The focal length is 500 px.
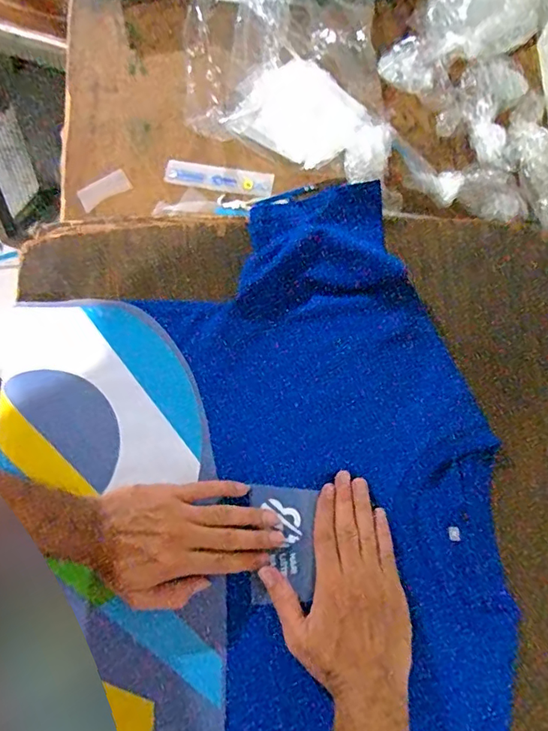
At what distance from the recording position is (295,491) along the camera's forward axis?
49.9 centimetres

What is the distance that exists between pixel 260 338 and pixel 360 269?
127 mm

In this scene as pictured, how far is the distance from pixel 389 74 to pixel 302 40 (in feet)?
0.397

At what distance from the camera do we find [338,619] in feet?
1.397

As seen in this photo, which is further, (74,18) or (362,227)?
(74,18)

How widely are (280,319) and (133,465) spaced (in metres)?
0.208

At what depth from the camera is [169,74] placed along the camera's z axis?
62.0 cm

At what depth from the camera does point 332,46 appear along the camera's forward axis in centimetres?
62.7

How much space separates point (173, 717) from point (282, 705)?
97 mm

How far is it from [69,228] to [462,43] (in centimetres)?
50.0

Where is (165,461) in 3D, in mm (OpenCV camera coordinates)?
(-107, 94, 495)

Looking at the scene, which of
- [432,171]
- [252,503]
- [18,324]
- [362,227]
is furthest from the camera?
[18,324]

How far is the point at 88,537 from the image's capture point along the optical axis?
43.8 cm

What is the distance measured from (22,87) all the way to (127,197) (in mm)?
898

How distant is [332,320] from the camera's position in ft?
1.732

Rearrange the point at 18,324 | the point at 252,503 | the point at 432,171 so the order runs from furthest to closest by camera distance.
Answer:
the point at 18,324 → the point at 432,171 → the point at 252,503

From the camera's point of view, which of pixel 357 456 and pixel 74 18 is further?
pixel 74 18

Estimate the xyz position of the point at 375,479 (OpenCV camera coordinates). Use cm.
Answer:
(10.1, 11.3, 50.1)

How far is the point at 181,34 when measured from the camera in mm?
607

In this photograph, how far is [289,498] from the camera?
1.621 feet

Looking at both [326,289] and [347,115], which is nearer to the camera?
[326,289]

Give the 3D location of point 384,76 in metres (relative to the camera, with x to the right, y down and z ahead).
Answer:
(0.133, -0.348, 0.607)

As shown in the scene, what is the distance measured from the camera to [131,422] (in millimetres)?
499
